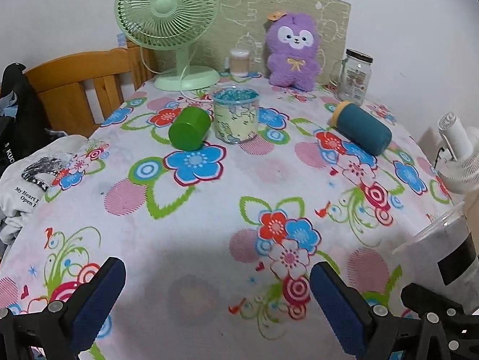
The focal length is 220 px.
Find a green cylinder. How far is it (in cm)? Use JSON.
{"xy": [188, 130], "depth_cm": 28.8}
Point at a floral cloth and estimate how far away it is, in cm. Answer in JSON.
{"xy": [218, 233], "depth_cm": 22.3}
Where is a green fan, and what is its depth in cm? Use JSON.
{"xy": [184, 9], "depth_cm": 31.2}
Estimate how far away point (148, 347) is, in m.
0.14
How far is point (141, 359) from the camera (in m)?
0.14
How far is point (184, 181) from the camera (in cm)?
27.3
